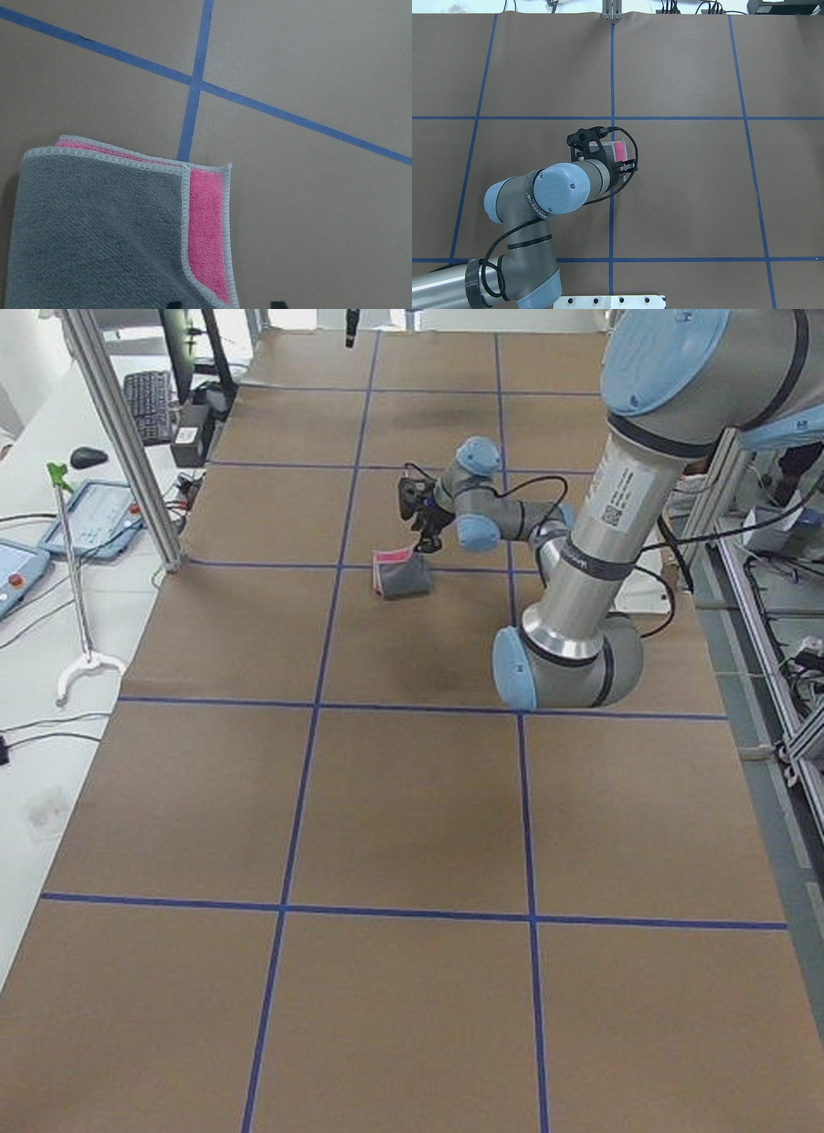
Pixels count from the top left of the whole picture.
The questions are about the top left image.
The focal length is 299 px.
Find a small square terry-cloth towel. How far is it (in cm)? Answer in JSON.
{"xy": [97, 237], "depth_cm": 17.6}
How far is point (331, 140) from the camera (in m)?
0.314
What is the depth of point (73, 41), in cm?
23.6
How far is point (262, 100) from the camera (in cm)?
29.4
